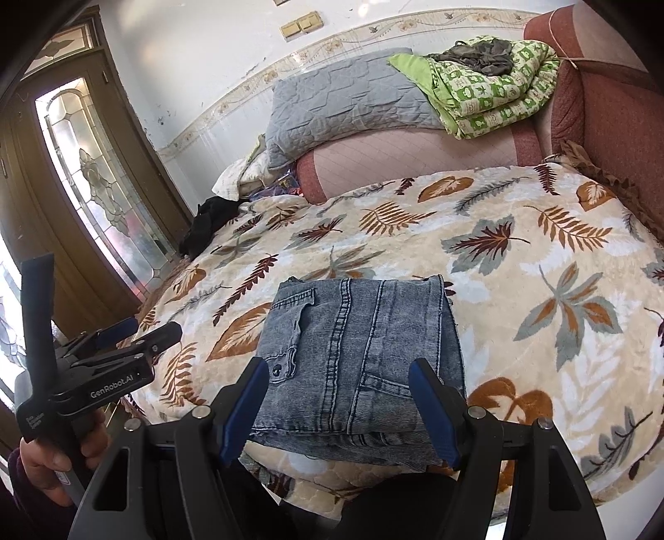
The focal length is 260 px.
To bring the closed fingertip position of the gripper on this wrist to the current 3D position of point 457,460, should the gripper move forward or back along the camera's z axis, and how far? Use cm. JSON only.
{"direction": "back", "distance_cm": 7.1}

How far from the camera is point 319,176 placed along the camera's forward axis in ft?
2.530

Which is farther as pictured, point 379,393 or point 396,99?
point 396,99

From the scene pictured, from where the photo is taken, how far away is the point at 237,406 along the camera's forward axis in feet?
0.262

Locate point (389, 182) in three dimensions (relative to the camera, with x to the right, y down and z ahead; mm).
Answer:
(156, -325, 691)

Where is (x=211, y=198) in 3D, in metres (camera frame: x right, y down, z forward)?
(-0.525, -0.397, 0.925)

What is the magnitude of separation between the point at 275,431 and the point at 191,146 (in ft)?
4.888

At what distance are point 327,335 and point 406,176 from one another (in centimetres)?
61.0

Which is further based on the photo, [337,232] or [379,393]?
[337,232]

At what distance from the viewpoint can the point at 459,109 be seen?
435 millimetres

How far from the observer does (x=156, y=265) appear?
111.9 centimetres

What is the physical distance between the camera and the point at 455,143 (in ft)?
1.850

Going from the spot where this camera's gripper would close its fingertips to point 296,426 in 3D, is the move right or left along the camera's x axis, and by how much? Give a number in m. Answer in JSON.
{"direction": "left", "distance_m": 0.036}

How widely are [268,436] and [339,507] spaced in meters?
0.160

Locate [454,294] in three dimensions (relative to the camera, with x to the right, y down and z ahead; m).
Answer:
(0.153, 0.001, 0.307)

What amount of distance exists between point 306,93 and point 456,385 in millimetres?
925

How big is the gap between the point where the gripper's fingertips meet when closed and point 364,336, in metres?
0.120

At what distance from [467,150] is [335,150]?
1.322 ft

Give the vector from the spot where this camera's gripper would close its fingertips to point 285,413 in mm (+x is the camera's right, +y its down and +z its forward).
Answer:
(-47, 71, 77)

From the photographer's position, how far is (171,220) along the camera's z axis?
1197 millimetres

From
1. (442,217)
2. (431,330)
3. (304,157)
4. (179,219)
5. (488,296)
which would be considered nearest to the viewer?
(431,330)

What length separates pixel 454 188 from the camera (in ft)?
1.735

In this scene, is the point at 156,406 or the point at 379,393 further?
the point at 156,406

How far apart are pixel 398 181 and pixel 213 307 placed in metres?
0.600

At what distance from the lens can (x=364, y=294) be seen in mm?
275

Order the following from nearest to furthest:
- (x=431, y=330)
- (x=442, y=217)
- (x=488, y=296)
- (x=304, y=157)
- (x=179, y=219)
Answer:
(x=431, y=330)
(x=488, y=296)
(x=442, y=217)
(x=304, y=157)
(x=179, y=219)

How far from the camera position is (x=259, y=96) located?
0.840 m
